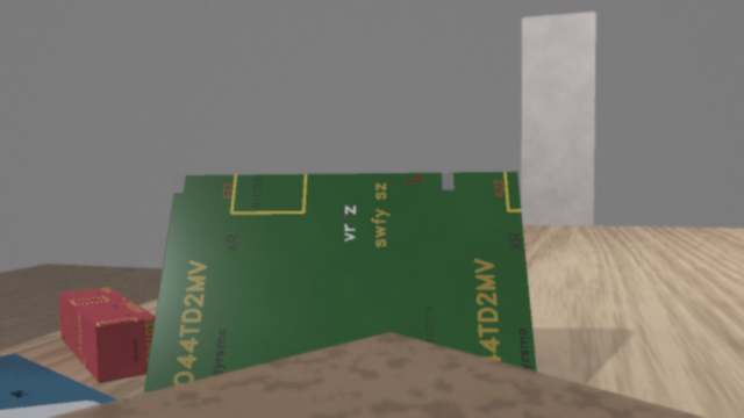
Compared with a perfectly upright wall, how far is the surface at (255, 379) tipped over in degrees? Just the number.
90
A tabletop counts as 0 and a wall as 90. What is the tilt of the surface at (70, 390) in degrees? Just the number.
0
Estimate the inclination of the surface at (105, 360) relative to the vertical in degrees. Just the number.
0
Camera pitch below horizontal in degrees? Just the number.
4
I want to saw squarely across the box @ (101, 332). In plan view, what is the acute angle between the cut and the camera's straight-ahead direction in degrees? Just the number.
55
